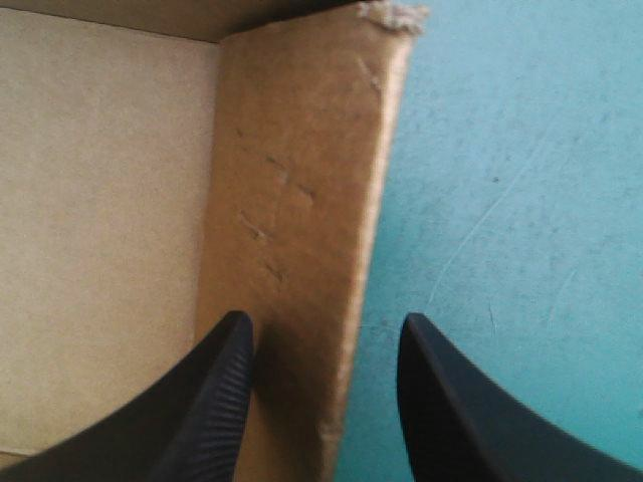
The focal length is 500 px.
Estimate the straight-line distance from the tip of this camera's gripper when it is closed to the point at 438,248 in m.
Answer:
0.086

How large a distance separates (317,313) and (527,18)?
14.4cm

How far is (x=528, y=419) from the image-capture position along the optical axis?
0.077 meters

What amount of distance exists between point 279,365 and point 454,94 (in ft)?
0.395

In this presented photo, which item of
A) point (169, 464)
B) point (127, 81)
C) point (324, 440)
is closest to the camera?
point (169, 464)

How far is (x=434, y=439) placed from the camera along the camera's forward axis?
9.1cm

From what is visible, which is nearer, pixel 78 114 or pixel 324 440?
pixel 324 440

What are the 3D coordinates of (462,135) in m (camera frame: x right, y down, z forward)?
(0.054, -0.031, 0.188)

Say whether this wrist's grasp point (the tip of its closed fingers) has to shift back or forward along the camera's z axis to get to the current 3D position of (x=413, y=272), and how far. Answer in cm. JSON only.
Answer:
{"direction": "forward", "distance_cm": 7.2}

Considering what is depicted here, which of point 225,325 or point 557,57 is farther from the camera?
point 557,57

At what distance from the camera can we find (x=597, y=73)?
0.609ft

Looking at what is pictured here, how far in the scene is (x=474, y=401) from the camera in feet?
0.268

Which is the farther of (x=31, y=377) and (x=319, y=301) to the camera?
(x=31, y=377)

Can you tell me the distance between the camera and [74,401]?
199 mm

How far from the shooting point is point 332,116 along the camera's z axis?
0.333 feet

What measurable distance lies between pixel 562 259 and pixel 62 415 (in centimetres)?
20.6

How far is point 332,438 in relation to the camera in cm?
10.3

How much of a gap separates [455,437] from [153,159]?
14.8cm

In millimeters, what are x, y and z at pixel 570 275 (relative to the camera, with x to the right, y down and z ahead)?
(97, 22, 194)

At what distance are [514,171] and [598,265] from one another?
0.050m

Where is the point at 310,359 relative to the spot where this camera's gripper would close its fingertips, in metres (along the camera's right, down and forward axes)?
(-0.003, -0.001, -0.014)

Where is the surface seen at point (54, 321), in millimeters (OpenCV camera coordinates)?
(-103, 41, 195)

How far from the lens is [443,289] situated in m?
0.195

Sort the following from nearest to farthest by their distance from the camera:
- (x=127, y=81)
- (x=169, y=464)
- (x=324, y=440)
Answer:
(x=169, y=464) → (x=324, y=440) → (x=127, y=81)

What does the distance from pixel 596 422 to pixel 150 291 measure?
0.185 meters

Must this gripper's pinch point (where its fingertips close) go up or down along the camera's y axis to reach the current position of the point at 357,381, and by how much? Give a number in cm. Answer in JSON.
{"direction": "down", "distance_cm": 3.4}

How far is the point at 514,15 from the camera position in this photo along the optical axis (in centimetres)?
18.4
